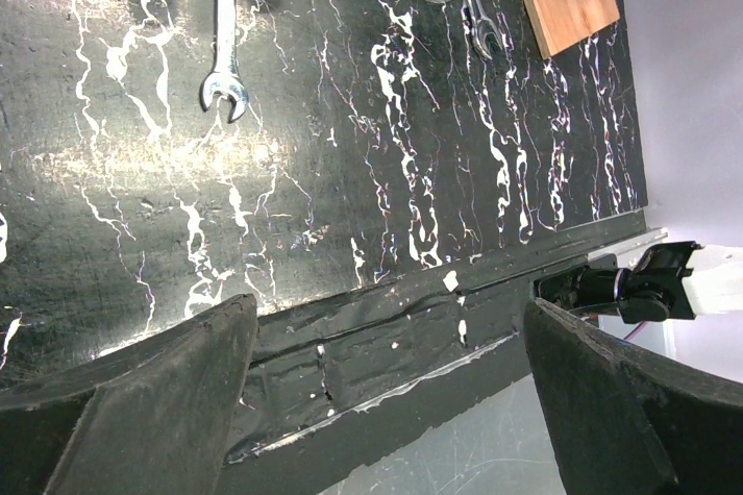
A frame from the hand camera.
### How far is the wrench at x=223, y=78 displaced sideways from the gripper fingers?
Left: 12.2 cm.

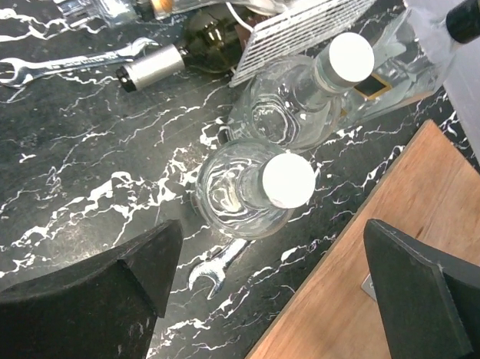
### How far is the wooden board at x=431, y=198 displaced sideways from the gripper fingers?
Right: 23.9 cm.

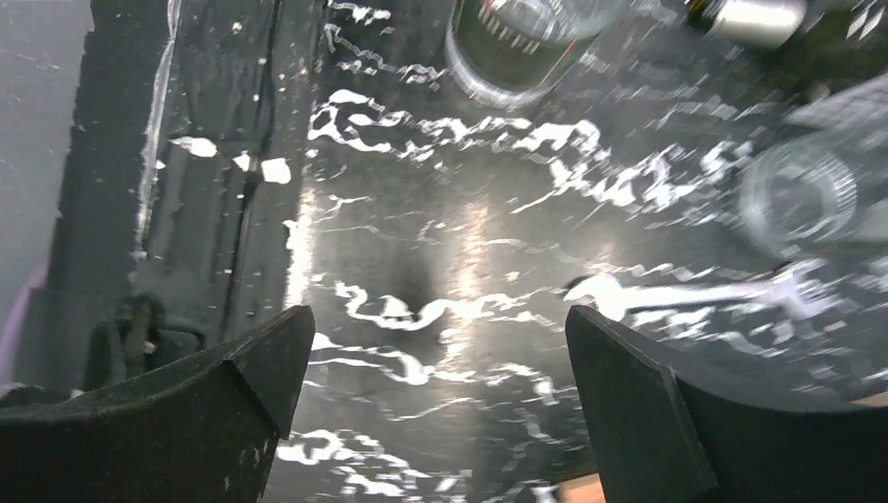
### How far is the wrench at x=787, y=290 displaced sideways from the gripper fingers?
Right: 28.7 cm.

